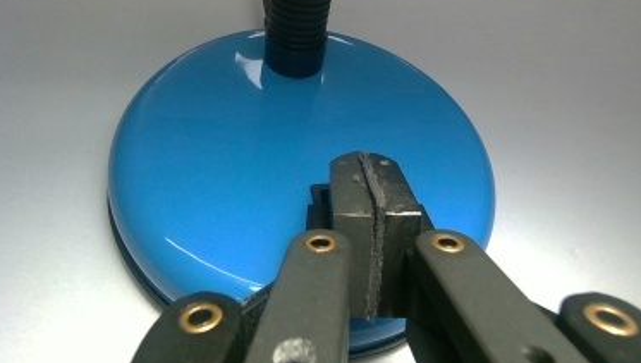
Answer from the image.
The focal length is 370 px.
<question>The point at [57, 73] — depth in inches? A rough figure will do.</question>
<answer>About 7 in</answer>
<question>The point at [183, 12] — depth in inches? A rough figure will do.</question>
<answer>About 8 in</answer>
<question>The point at [43, 195] — depth in inches? A rough figure will do.</question>
<answer>About 5 in</answer>
<question>The point at [114, 202] — depth in inches? A rough figure will do.</question>
<answer>About 4 in</answer>
